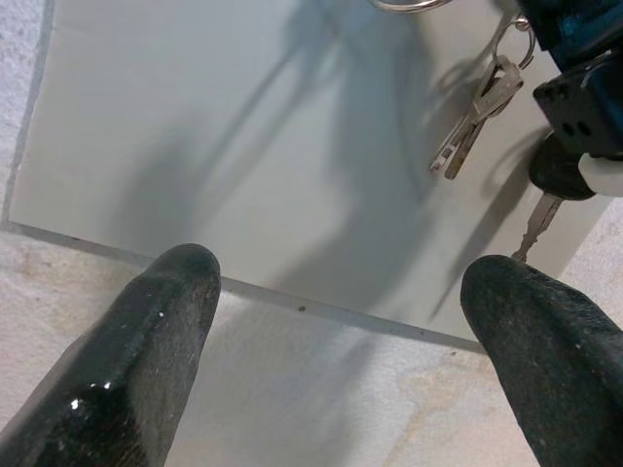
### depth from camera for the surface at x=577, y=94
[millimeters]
129 millimeters

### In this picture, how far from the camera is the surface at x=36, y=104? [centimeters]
14.9 centimeters

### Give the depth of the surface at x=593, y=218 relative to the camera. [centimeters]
24.1 centimeters

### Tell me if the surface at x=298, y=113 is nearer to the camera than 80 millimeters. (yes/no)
No

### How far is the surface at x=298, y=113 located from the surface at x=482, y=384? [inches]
9.8 inches

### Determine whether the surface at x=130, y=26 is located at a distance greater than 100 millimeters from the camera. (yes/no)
Yes

